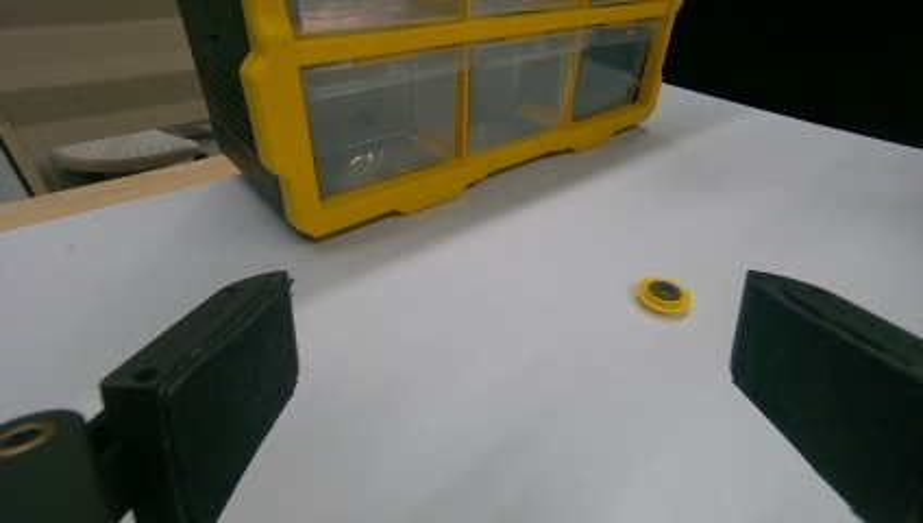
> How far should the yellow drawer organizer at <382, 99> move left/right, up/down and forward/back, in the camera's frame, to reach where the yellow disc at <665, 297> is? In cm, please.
right by 16.3 cm, down by 12.1 cm and back by 3.2 cm
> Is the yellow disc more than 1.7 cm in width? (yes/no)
yes
